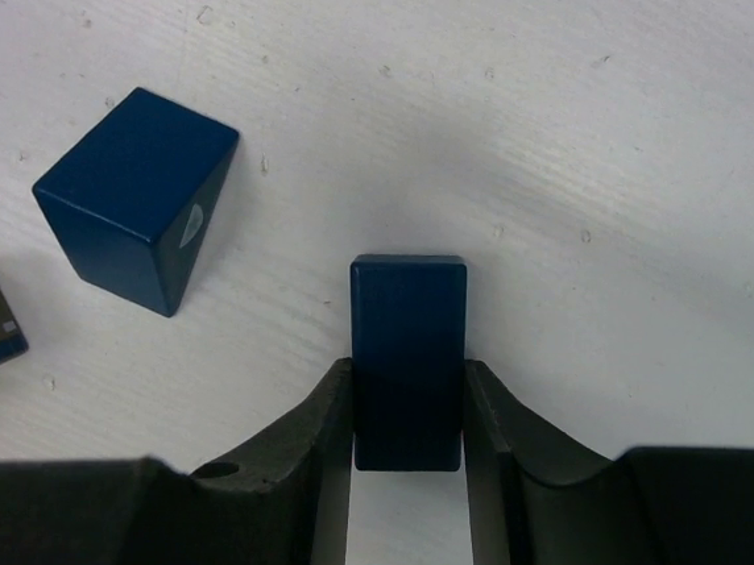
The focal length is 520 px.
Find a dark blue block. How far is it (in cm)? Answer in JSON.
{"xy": [127, 200], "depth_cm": 11.8}
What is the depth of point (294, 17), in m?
0.13
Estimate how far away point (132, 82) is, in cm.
13.4
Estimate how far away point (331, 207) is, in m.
0.14
